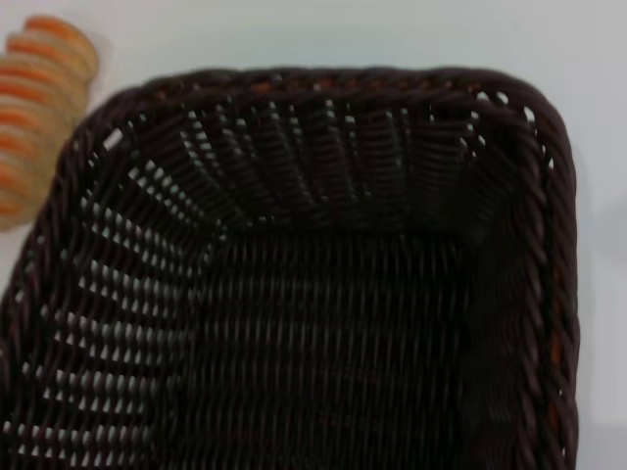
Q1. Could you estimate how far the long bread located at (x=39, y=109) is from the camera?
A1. ~34.3 cm

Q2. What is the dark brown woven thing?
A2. An empty basket

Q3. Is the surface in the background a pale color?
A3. Yes, the surface in the background is white.

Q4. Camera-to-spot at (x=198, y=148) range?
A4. ~26.1 cm

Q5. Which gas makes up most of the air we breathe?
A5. Nitrogen

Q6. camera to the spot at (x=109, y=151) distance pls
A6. ~24.9 cm

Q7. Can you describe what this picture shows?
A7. An empty dark brown woven basket sits on a white surface, with a ridged orange and tan object that looks like bread partly visible at the upper left.

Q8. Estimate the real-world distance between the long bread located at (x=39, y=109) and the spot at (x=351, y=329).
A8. ~21.9 cm

